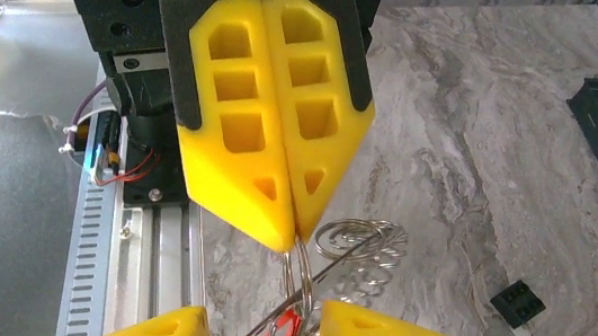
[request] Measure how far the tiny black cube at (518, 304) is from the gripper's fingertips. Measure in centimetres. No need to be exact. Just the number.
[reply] 41
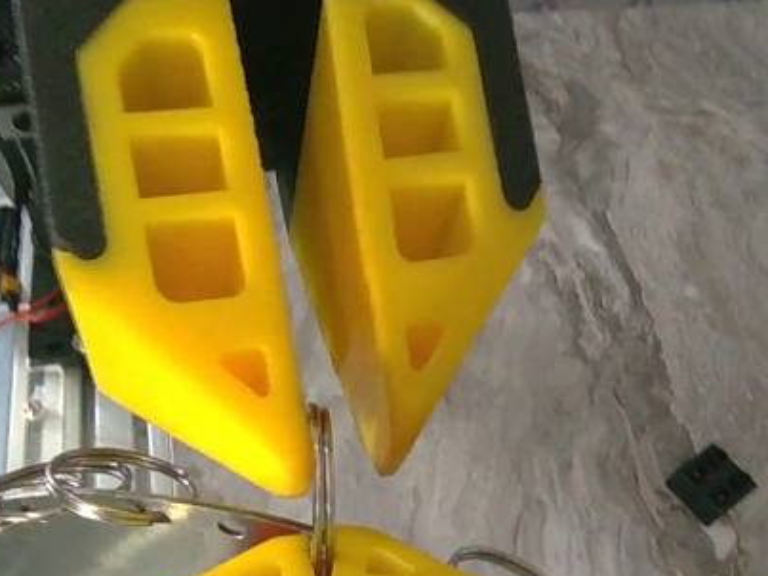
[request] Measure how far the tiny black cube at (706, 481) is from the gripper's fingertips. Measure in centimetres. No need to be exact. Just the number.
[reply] 39
